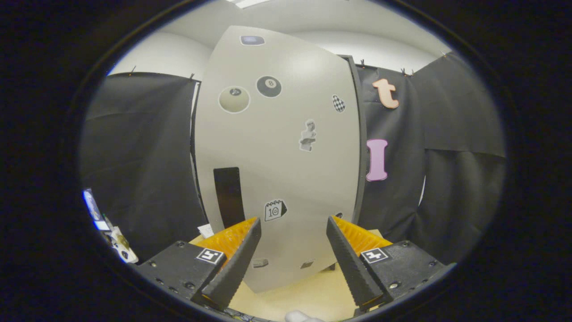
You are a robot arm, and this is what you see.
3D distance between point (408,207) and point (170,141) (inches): 75.7
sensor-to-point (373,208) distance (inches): 34.2
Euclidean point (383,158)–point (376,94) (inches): 21.0
